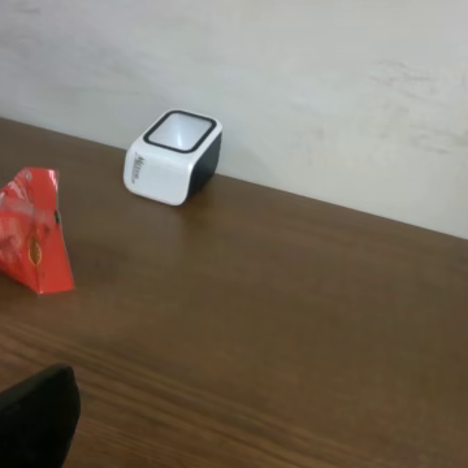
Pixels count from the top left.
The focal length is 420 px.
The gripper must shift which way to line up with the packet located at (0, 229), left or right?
Left
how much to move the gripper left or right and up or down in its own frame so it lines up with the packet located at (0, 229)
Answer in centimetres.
21.1 cm left / 5.7 cm down
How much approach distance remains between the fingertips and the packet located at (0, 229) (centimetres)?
Approx. 21.2 cm
